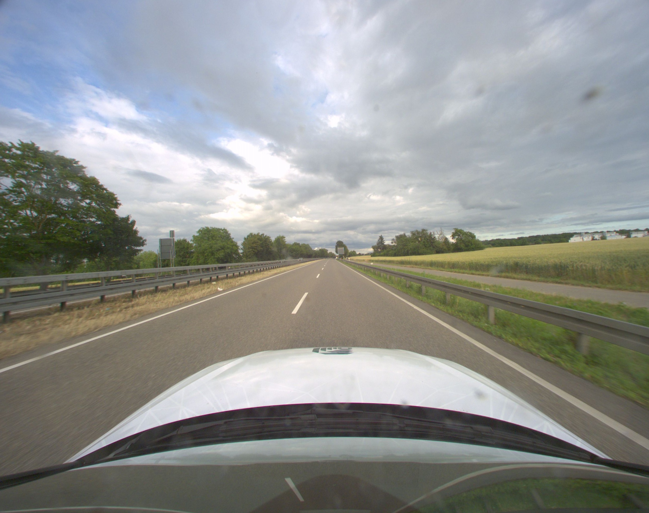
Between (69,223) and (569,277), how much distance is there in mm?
31780

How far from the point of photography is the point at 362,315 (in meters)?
6.16

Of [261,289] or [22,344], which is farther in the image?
[261,289]

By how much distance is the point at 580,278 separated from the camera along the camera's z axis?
1138 centimetres

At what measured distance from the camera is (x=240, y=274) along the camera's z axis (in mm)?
22435

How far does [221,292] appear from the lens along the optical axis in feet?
35.7

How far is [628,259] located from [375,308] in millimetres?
13201

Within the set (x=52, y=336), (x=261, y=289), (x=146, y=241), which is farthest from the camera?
(x=146, y=241)

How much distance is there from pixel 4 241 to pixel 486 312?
86.8ft

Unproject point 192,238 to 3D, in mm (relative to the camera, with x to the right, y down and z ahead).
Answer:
(-32199, -3945, 57458)

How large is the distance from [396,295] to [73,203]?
2627 centimetres

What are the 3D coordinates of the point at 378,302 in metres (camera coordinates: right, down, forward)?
(1.61, 1.55, 7.95)

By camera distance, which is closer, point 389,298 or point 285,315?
point 285,315

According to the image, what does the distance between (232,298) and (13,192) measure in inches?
764

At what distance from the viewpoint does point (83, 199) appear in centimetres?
2103

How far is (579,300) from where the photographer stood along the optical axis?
24.5 ft

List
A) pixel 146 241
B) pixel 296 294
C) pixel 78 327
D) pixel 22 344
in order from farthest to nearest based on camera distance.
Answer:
pixel 146 241
pixel 296 294
pixel 78 327
pixel 22 344

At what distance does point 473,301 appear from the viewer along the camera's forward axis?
6445 millimetres

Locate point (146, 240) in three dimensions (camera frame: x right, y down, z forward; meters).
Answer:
(-19.80, -1.60, 26.30)

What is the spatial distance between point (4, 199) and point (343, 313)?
93.6 feet

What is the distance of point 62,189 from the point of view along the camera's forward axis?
19.3 metres

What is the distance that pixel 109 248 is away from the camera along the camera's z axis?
21765 mm

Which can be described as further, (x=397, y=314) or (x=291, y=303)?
(x=291, y=303)
